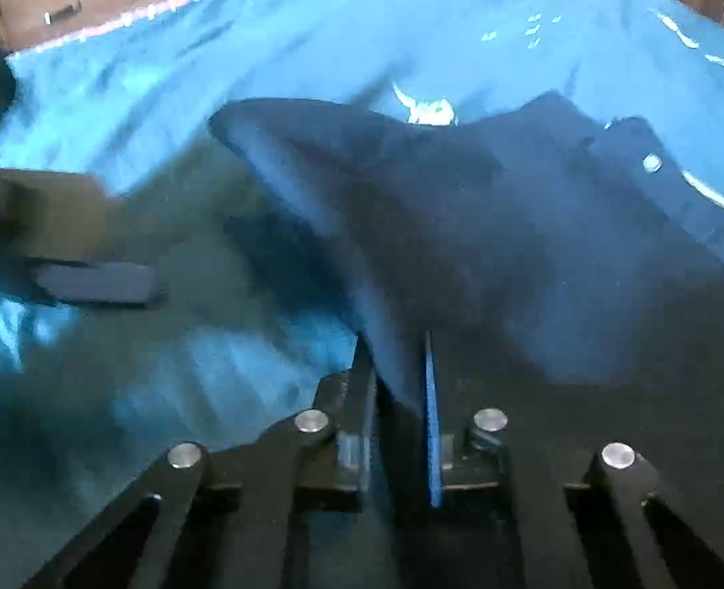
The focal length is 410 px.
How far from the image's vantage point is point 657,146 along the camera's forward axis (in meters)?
0.26

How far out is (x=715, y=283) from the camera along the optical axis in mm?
174

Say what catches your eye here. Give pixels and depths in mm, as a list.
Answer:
- navy garment (541, 232): 205 mm
- bedspread (339, 30): 341 mm

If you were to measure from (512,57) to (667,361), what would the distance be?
0.32 metres

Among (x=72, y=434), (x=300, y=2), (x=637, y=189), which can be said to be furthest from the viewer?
(x=300, y=2)

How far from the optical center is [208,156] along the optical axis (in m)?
0.26

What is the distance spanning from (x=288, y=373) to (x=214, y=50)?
13.20 inches

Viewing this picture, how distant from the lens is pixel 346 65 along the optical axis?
12.23 inches

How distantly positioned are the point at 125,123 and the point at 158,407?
247 millimetres

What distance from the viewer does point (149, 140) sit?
10.66 inches

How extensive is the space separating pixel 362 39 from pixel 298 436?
36.4cm

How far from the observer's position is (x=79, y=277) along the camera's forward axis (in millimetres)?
172

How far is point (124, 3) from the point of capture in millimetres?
756

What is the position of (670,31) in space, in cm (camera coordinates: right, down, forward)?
(53.5, -44.2, 45.5)

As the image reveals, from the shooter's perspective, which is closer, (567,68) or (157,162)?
(157,162)

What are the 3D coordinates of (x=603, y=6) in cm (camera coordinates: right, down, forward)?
(38.1, -45.0, 45.2)

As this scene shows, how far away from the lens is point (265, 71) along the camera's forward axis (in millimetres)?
307

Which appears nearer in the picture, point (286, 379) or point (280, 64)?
point (286, 379)
